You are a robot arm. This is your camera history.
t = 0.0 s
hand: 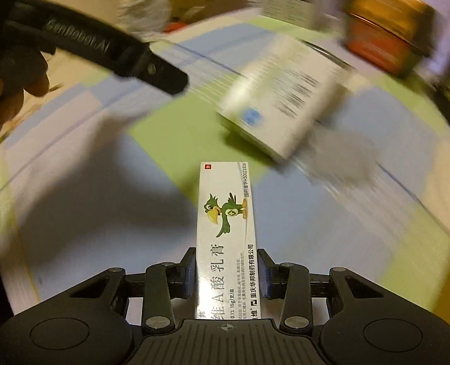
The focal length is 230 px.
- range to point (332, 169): 22 cm.
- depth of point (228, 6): 100 cm.
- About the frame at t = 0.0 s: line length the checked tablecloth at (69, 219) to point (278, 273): 19 cm.
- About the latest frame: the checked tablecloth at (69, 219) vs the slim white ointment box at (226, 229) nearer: The slim white ointment box.
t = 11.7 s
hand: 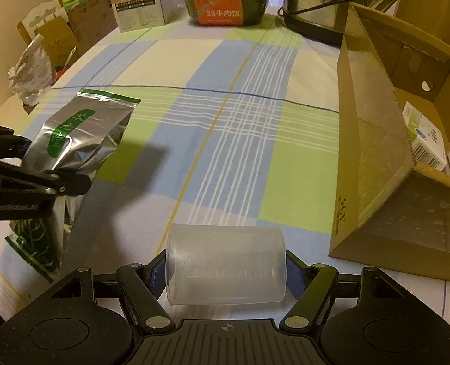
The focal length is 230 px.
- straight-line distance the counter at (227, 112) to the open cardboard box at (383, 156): 21 cm.
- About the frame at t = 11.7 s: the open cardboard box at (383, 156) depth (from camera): 11 cm.
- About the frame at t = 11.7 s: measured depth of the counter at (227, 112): 29 cm.
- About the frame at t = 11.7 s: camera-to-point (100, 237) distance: 21 cm.
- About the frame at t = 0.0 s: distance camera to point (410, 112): 28 cm.
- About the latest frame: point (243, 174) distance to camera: 24 cm.
